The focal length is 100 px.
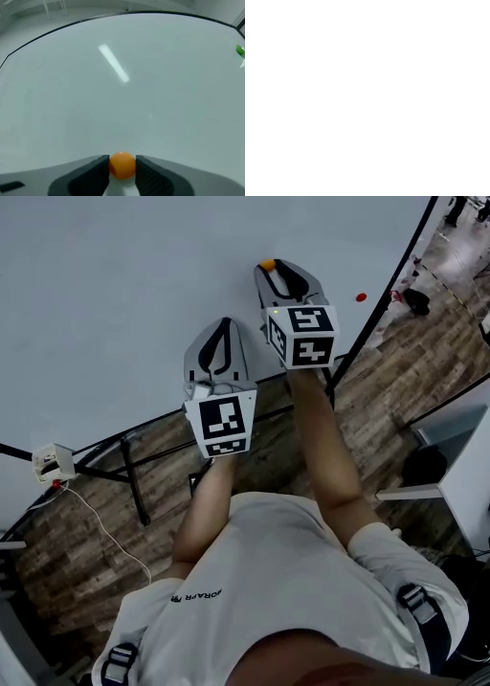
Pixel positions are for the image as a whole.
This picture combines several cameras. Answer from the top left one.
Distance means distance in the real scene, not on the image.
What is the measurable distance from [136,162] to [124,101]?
0.265ft

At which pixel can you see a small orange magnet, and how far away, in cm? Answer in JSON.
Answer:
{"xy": [123, 165], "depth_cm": 9.6}

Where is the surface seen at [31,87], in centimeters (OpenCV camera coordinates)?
(-22.2, -2.9, 19.7)

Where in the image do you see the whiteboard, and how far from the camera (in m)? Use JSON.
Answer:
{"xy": [108, 100], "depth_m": 0.147}

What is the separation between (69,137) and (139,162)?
104mm

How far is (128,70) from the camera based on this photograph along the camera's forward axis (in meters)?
0.165

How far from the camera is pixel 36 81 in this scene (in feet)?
0.657

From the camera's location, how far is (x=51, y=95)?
0.564ft

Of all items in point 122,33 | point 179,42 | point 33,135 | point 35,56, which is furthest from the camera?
point 35,56

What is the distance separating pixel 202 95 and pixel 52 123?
24.0cm

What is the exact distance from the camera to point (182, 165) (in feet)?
0.308

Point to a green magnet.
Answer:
[241,52]

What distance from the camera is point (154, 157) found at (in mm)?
105

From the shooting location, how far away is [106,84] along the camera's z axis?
160 mm

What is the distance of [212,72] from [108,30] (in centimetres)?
25.2

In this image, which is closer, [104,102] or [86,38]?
[104,102]

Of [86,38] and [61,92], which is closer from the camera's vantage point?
[61,92]

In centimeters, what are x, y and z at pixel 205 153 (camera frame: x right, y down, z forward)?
(10.4, 6.9, 9.3)

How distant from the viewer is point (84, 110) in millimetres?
147

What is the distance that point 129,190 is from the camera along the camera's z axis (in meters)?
0.092
